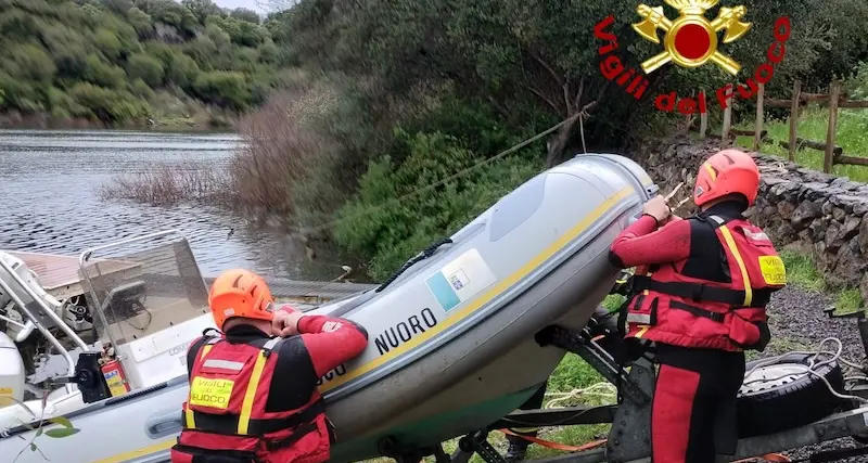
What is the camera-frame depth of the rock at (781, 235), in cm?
753.9
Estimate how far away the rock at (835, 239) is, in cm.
645.1
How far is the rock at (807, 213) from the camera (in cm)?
706.6
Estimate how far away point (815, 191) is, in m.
7.10
